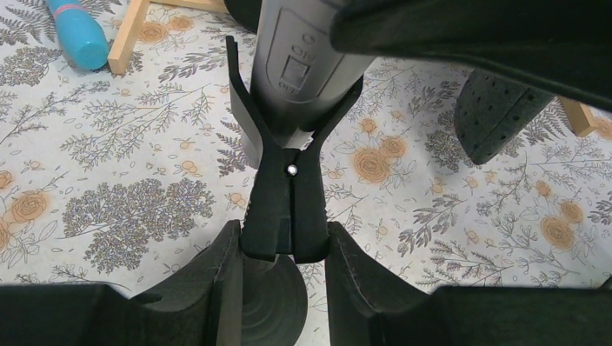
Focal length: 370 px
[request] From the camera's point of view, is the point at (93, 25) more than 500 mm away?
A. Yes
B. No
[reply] B. No
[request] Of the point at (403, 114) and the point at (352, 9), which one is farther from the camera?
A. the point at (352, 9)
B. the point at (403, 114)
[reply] B. the point at (403, 114)
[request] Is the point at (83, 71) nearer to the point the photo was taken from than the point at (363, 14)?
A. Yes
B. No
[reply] B. No
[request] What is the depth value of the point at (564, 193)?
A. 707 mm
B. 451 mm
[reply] B. 451 mm
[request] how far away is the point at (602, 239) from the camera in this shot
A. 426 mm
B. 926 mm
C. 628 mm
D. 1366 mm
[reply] A. 426 mm
